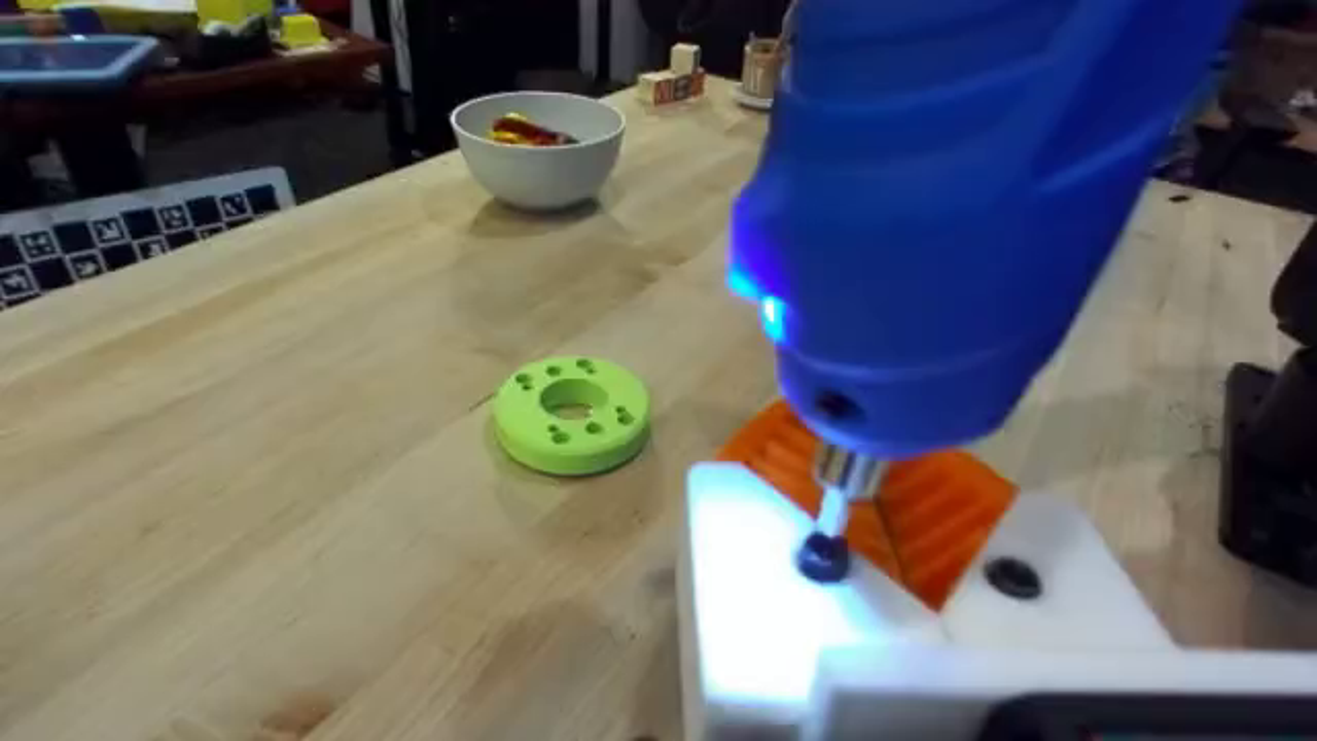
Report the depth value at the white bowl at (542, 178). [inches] 24.3 in
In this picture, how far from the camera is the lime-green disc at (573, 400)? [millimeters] 442 mm
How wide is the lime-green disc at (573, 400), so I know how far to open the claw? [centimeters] 8.5 cm
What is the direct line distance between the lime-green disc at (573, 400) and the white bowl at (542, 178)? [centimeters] 25.3 cm
